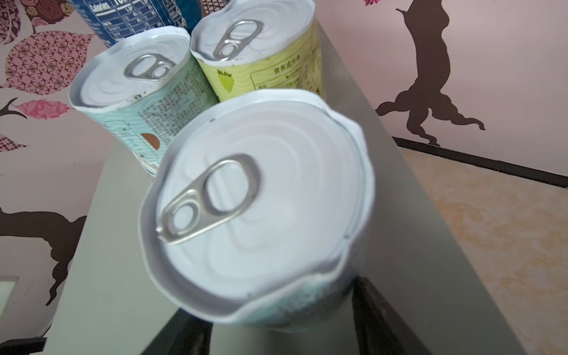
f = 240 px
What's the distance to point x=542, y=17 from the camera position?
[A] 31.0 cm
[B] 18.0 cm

[A] 31.0 cm

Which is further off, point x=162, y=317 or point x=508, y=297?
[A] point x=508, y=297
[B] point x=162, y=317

[A] point x=508, y=297

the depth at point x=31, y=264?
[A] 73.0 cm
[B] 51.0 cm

[B] 51.0 cm

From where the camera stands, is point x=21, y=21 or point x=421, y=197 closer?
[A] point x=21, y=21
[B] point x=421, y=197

[B] point x=421, y=197

